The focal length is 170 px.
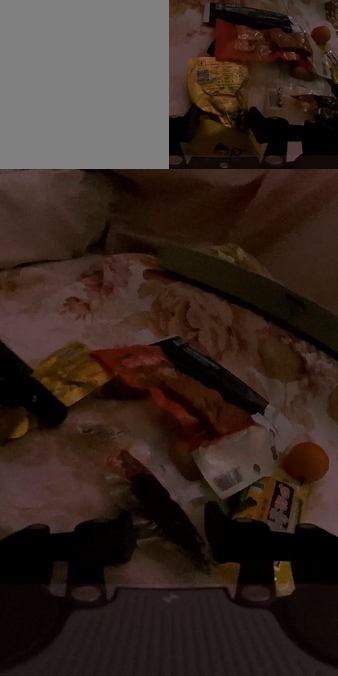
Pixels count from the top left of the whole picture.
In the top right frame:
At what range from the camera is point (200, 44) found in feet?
0.655

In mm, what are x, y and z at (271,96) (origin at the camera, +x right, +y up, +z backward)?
(21, -13, -193)

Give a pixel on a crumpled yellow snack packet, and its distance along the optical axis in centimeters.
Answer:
(218, 85), 14.9 centimeters

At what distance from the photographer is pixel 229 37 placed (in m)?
0.184

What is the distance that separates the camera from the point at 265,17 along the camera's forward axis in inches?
9.65

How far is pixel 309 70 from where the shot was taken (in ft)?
0.693

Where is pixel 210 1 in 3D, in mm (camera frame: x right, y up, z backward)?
(-61, 126, -231)

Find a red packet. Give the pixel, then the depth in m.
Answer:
[258, 44], 0.191 m

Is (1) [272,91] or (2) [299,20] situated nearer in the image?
(1) [272,91]

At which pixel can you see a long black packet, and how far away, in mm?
(251, 17), 236 mm

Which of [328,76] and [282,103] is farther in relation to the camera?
[328,76]

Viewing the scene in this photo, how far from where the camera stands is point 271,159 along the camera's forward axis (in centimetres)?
6.3

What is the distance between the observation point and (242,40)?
7.33 inches

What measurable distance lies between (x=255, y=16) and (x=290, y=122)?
0.156 m

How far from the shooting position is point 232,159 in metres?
0.063

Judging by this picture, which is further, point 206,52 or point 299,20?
point 299,20

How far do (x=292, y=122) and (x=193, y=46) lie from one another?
0.145 metres

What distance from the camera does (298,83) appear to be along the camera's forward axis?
21.4 centimetres

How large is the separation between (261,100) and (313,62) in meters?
0.087

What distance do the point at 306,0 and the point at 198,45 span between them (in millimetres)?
233
